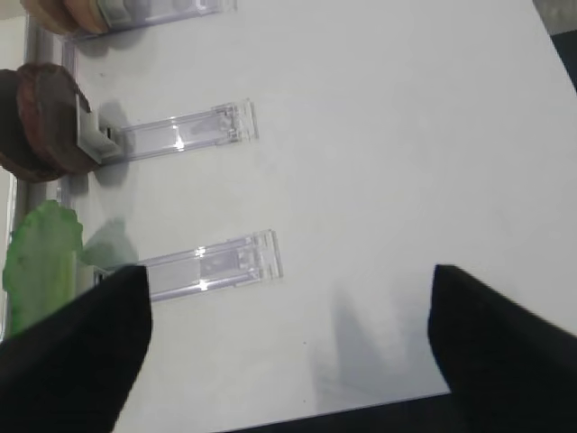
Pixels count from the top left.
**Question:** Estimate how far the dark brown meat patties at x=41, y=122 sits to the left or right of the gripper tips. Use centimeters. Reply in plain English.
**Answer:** My estimate is 17.0cm to the left.

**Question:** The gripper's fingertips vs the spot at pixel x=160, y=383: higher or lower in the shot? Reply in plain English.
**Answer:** In the shot, the gripper's fingertips appear higher than the spot at pixel x=160, y=383.

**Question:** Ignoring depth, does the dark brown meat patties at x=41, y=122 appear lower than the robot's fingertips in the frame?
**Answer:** No.

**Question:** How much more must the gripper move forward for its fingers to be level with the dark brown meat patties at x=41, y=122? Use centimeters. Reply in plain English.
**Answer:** Close to 20.0cm.

